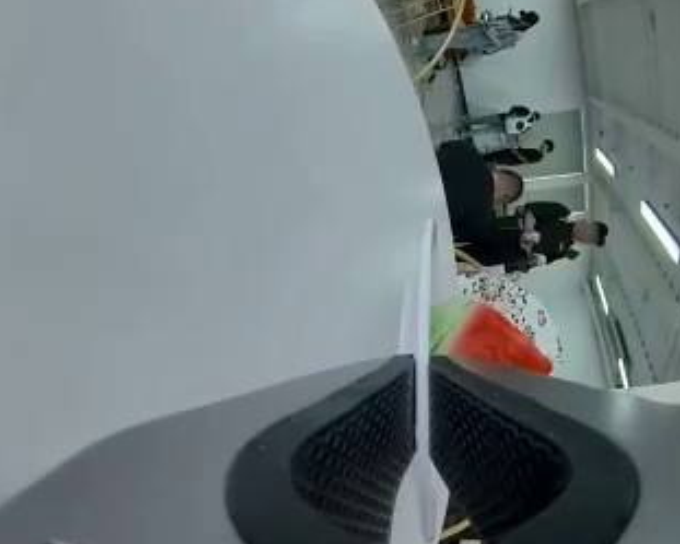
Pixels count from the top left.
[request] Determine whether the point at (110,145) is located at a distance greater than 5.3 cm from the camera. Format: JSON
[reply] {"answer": true}
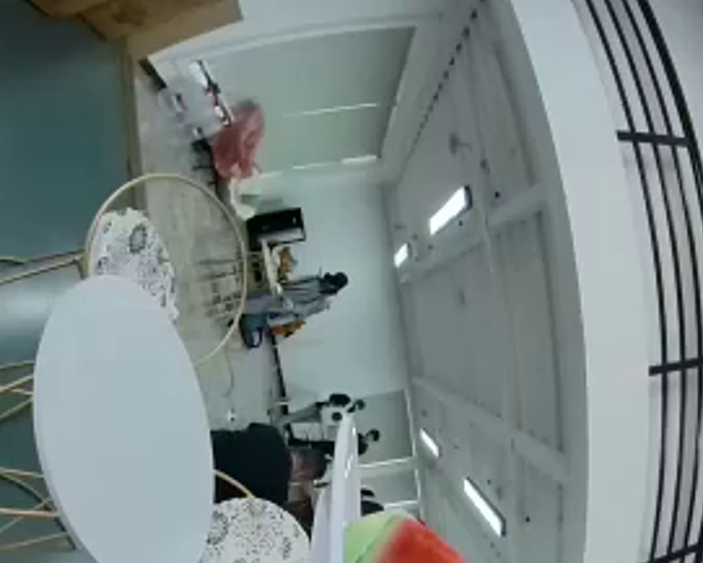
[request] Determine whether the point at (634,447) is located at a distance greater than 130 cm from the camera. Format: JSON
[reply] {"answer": true}
